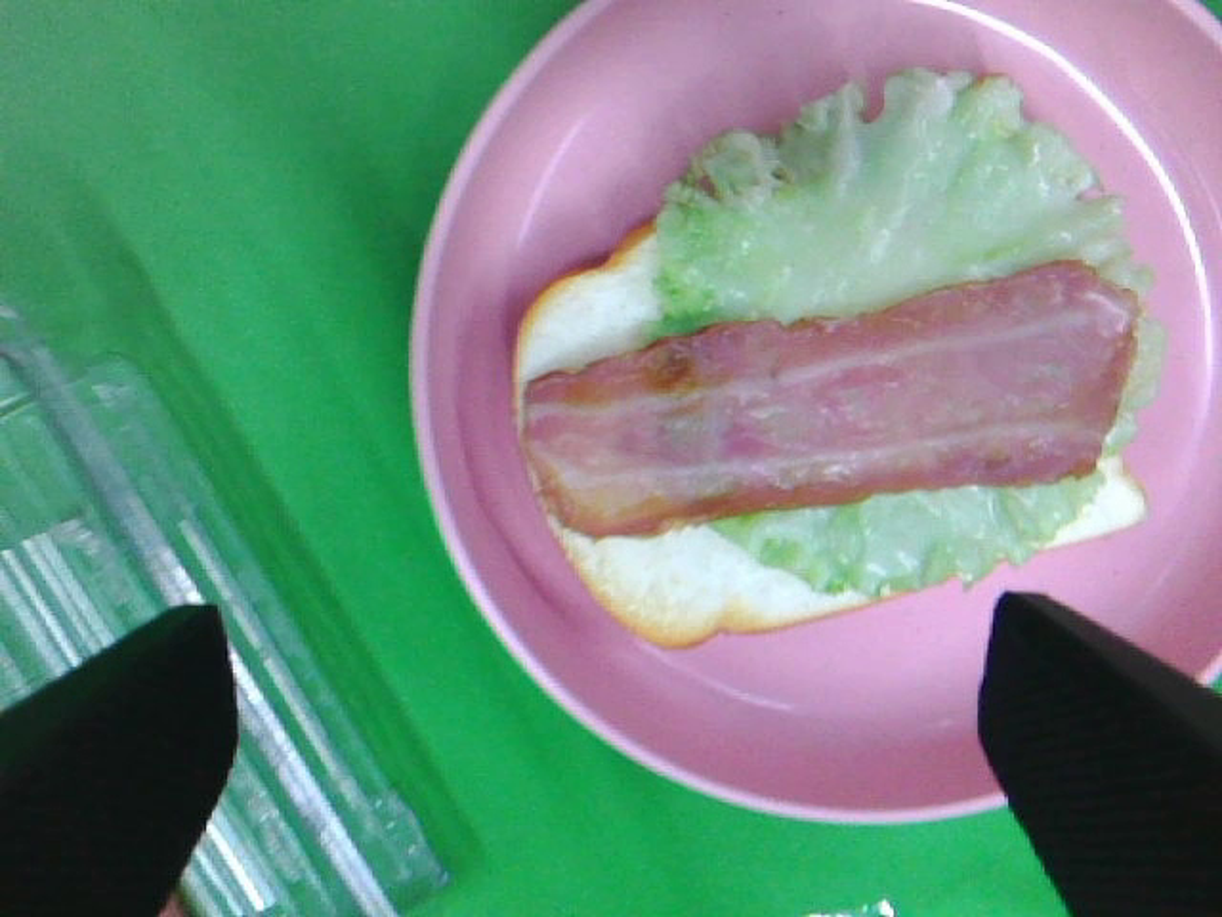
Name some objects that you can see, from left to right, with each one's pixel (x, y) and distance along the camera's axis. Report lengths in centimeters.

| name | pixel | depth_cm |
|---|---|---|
| clear plastic container | [109, 522] | 25.3 |
| bread slice | [684, 585] | 22.8 |
| green lettuce leaf | [839, 213] | 21.0 |
| pink plate | [869, 715] | 24.7 |
| bacon slice | [1018, 379] | 21.0 |

